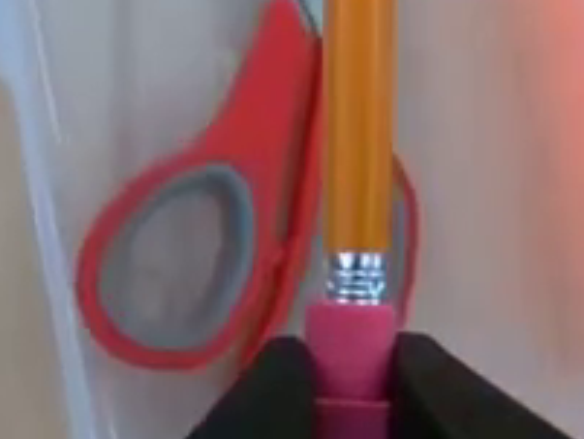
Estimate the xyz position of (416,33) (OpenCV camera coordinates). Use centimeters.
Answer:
(3.1, -4.7, 24.2)

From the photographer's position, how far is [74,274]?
0.205 meters

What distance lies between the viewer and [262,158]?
216mm

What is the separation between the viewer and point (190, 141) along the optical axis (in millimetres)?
218

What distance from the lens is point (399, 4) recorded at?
241 mm

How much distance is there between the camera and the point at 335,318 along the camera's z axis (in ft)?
0.327

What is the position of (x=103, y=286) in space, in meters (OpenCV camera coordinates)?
(-0.041, 0.015, 0.203)

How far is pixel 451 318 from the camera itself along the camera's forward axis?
234 millimetres

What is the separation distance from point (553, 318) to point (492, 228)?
0.027 meters

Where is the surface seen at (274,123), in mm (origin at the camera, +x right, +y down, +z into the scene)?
(-4, -22, 218)

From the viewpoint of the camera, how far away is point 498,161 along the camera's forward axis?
0.801 ft

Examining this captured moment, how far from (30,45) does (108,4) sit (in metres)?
0.020

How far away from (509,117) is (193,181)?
0.289ft

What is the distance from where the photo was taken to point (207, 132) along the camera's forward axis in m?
0.214

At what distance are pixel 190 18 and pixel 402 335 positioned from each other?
0.135 m

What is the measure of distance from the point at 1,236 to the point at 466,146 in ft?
0.380

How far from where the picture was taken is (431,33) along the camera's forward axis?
0.797ft
